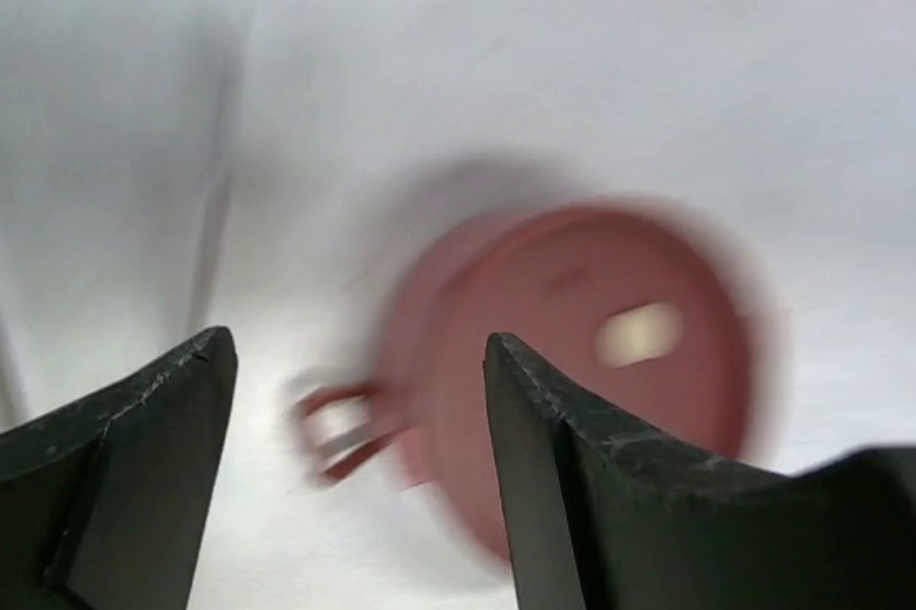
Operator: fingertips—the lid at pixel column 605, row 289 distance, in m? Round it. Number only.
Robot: 0.12
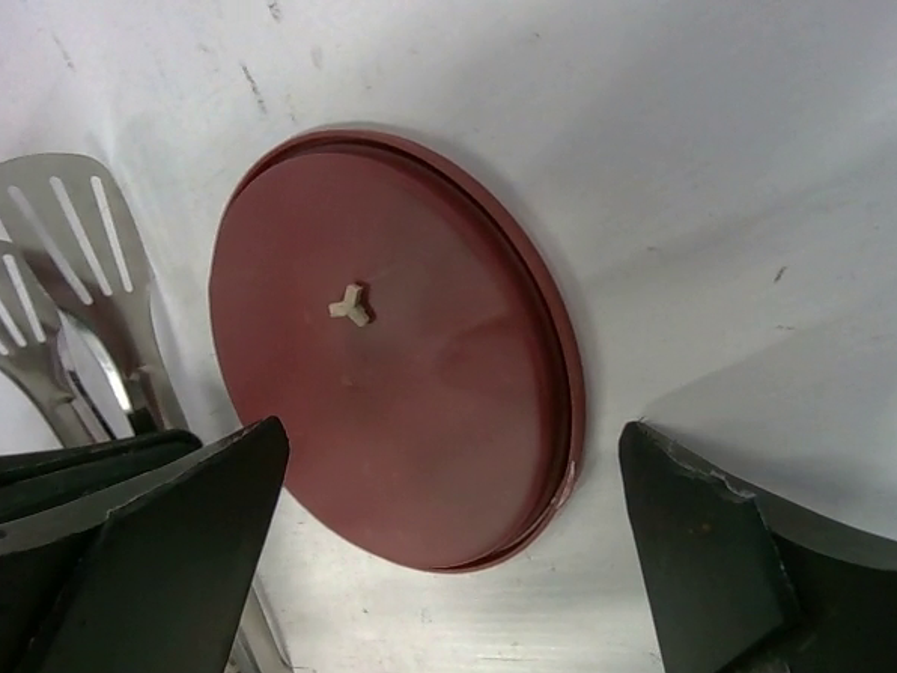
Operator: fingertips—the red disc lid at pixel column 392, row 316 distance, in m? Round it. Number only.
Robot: 0.04
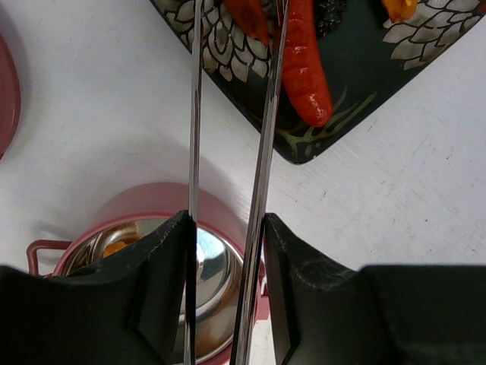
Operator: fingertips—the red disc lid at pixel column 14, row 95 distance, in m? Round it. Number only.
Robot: 0.17
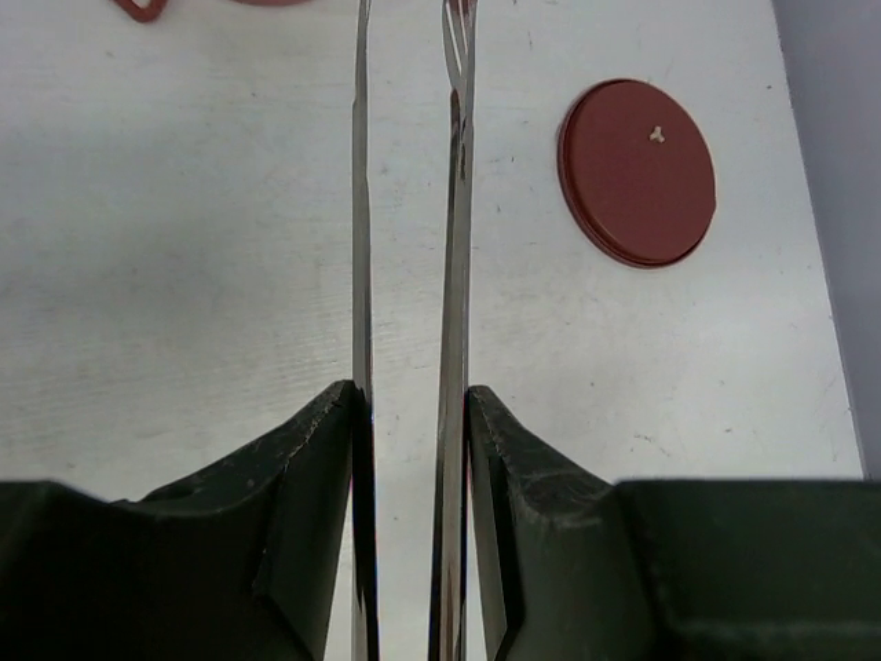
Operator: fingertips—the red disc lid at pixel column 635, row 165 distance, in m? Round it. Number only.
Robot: 0.32
